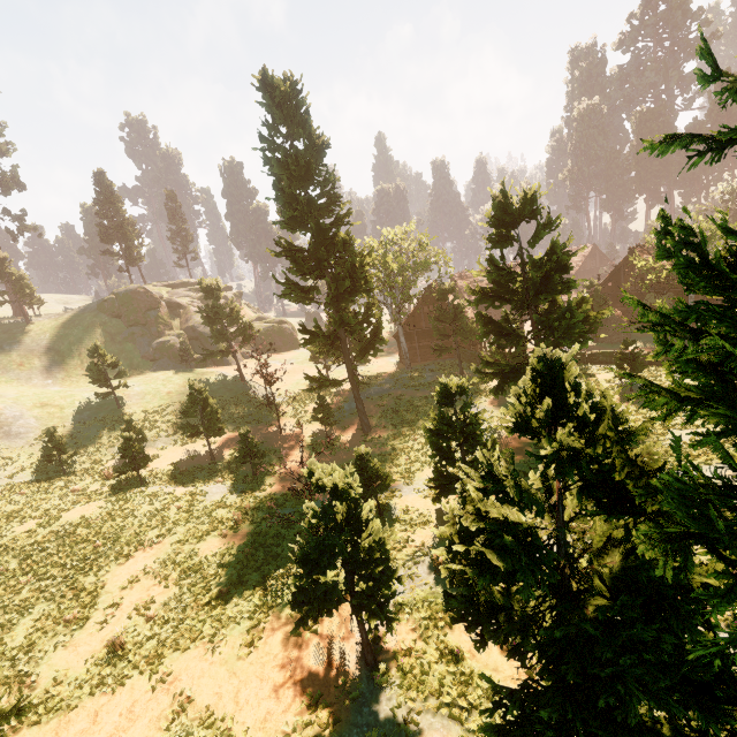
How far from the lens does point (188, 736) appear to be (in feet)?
31.3

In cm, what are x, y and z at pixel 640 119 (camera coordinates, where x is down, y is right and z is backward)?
(-5197, 5677, -7681)

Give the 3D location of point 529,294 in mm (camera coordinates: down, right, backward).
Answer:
(-3949, 8542, -19594)

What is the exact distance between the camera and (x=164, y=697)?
10.6 m

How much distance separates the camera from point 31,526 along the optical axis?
18.9 metres

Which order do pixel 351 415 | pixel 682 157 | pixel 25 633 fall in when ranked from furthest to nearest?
pixel 682 157
pixel 351 415
pixel 25 633

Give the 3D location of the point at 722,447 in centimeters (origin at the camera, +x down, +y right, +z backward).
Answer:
(55, 248, -258)

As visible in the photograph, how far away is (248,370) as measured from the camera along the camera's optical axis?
45.6 m

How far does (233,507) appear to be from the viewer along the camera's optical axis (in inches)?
815

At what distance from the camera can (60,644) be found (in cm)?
1289

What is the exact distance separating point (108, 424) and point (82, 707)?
83.6 ft

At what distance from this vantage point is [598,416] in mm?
4855

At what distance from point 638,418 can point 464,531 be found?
2019 cm

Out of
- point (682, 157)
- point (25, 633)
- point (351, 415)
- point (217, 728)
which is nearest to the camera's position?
point (217, 728)

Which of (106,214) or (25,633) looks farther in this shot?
(106,214)

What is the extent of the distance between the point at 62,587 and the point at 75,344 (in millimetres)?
37089

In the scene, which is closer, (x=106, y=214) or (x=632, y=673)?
(x=632, y=673)

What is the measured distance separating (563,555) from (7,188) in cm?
7590

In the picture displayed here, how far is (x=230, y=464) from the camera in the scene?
1051 inches

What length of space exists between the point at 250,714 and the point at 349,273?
2037 centimetres

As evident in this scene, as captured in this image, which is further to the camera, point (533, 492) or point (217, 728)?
point (217, 728)

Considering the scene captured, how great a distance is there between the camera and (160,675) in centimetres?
1130

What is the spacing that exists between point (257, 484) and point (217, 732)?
15044 mm
